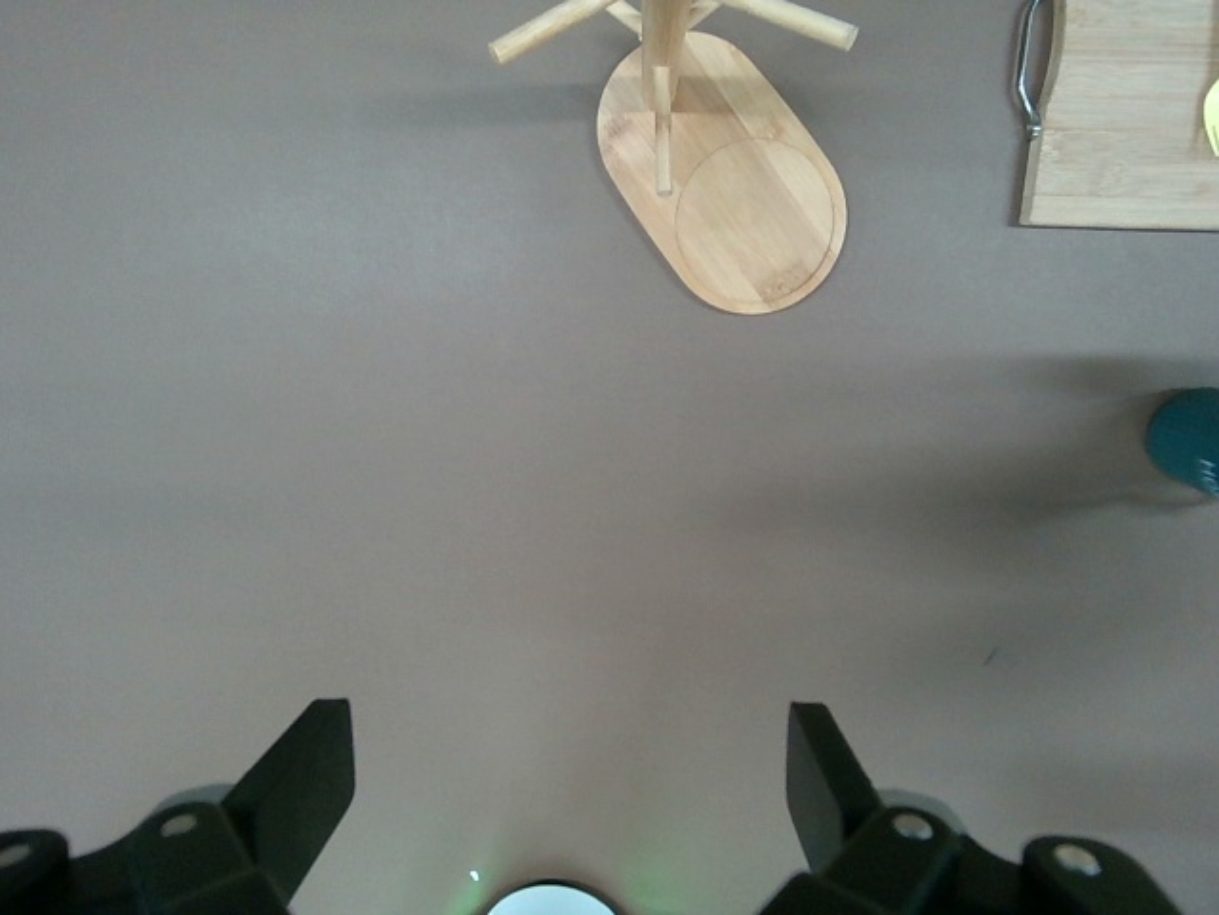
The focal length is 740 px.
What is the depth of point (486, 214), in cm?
57.0
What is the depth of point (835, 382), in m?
0.591
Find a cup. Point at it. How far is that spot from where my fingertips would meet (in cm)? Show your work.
Where the fingertips would meet: at (569, 745), depth: about 16.4 cm
Cup: at (1189, 437), depth: about 54.2 cm
Ahead = object depth - fingertip depth = 54.2 - 16.4 = 37.8 cm
Right of the fingertips: about 43.5 cm
Down from the fingertips: about -8.3 cm
Total distance = sqrt(ahead^2 + right^2 + down^2) = sqrt(37.8^2 + 43.5^2 + (-8.3)^2) = 58.2 cm
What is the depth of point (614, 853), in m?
0.696
